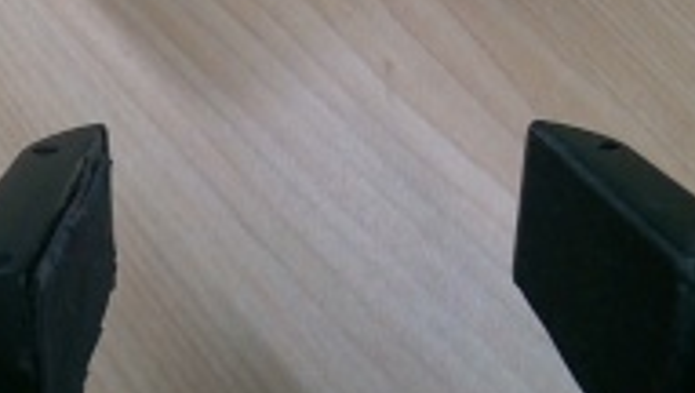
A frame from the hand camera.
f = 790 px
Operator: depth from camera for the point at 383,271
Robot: 0.156 m.
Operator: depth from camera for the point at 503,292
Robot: 0.163 m.
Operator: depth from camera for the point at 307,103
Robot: 0.163 m.
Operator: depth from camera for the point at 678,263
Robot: 0.075 m.
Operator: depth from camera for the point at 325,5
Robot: 0.173 m.
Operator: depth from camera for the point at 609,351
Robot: 0.087 m.
